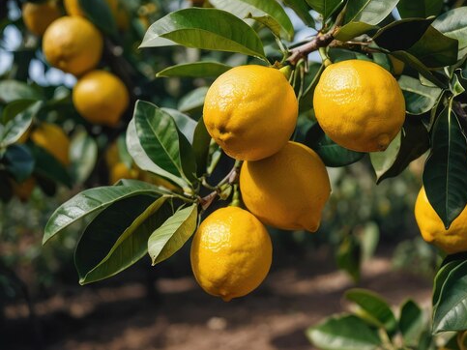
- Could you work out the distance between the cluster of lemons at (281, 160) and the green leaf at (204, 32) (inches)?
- Straight line: 4.5 inches.
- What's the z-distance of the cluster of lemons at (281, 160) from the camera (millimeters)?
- Close to 633 millimeters.
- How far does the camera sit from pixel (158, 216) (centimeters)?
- 66.0 centimeters from the camera.
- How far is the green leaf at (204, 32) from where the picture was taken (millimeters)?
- I'd estimate 613 millimeters.
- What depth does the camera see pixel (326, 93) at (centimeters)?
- Roughly 59.5 centimeters.
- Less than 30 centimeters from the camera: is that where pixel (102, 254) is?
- Nope
